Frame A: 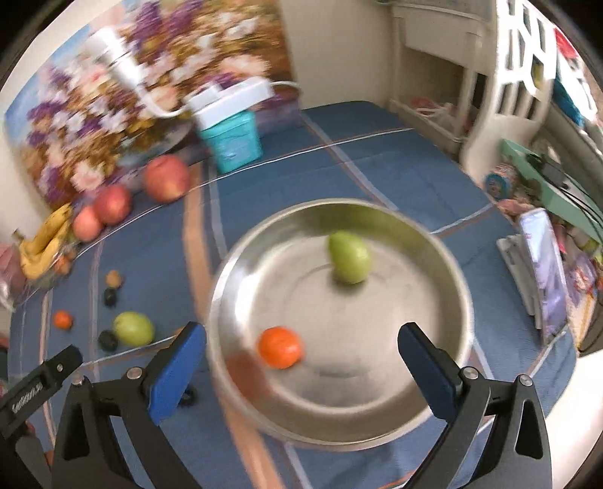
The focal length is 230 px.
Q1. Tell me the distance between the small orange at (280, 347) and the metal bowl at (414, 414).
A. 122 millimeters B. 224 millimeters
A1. A.

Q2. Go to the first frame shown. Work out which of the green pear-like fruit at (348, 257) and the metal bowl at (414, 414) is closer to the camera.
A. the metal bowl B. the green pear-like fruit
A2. A.

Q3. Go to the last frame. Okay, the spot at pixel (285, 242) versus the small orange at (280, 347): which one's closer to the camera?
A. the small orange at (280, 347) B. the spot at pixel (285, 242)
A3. A.

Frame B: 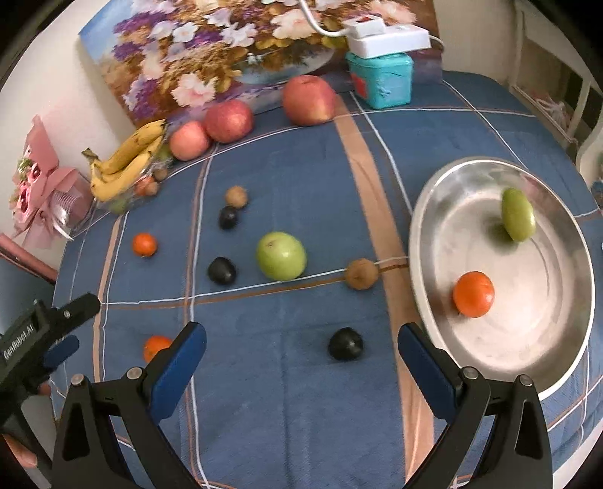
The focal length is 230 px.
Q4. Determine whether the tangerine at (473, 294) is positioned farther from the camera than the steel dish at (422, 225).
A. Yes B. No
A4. B.

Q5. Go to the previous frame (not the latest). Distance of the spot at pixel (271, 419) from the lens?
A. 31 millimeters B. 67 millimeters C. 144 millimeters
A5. C.

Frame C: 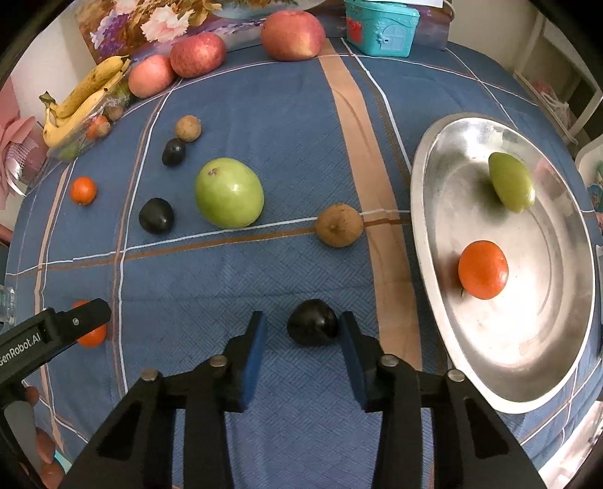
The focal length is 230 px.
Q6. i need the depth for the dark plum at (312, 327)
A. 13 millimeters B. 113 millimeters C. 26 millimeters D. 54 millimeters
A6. B.

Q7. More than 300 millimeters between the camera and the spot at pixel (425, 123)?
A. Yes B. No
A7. B.

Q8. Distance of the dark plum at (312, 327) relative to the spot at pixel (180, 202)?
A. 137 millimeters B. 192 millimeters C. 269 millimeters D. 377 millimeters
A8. A.

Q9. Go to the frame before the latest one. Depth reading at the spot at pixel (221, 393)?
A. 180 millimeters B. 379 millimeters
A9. A.

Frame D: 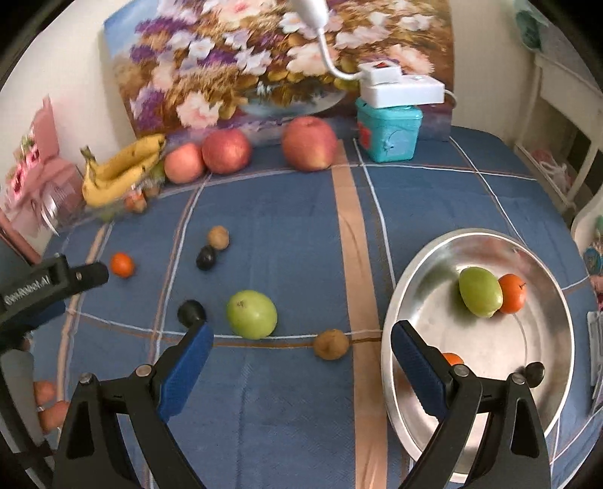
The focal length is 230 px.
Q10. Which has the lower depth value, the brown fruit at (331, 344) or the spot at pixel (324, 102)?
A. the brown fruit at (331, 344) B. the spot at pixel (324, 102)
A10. A.

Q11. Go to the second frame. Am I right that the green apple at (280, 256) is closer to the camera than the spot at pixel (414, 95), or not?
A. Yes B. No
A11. A.

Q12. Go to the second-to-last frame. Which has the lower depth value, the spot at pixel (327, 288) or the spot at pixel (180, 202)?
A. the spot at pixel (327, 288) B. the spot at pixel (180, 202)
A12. A.

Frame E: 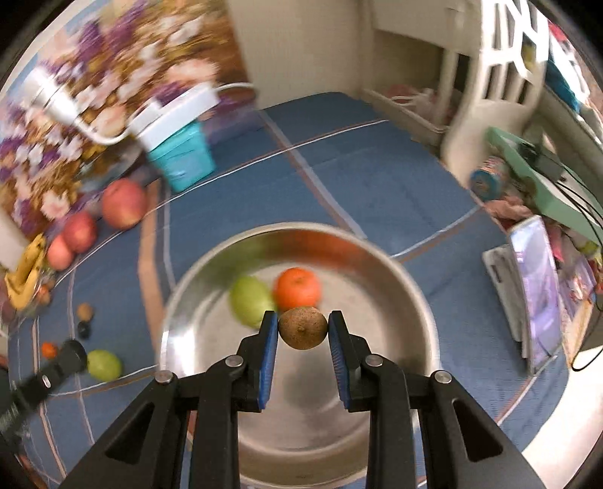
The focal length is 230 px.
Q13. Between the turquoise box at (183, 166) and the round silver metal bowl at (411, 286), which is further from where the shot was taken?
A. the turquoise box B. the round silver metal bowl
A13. A.

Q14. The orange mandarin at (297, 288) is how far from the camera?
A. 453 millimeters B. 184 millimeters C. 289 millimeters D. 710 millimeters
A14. B.

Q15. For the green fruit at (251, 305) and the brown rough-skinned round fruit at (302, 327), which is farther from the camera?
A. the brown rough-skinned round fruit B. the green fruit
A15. B.

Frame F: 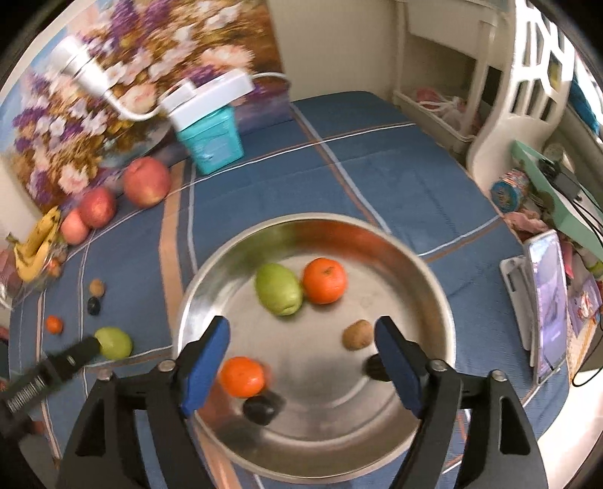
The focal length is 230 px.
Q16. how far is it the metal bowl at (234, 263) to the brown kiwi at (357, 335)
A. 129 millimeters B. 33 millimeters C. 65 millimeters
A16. A.

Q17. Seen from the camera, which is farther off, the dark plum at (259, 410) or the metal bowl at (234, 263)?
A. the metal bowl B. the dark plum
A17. A.

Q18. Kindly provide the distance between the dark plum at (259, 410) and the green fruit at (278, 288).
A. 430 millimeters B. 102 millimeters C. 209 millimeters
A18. B.

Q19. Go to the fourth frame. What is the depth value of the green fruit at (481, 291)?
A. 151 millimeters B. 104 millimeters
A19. A.

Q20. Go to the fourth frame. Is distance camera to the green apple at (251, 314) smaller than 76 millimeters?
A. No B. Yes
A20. A.

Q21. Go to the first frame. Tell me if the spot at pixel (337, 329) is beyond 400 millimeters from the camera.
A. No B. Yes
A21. A.

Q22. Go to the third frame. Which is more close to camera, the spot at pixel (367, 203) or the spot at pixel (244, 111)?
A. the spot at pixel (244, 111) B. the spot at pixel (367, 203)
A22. B.

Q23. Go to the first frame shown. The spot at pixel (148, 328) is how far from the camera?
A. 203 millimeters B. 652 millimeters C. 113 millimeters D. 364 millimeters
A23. A.

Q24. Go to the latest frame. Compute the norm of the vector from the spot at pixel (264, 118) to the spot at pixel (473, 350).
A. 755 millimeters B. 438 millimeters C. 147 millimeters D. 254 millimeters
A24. B.

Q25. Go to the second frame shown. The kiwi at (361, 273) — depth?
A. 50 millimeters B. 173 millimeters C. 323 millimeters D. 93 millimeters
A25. B.

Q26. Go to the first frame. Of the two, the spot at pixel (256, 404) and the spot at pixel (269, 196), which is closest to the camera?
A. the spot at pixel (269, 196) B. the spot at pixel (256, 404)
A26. B.

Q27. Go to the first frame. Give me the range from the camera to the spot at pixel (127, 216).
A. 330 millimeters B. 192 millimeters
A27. A.

